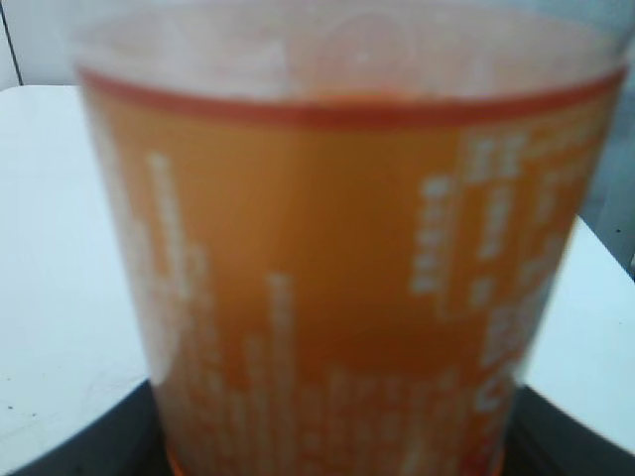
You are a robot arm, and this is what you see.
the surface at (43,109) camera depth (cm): 54.2
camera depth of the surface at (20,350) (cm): 24.2
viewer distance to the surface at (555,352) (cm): 24.9
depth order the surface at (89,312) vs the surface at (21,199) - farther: surface at (21,199)
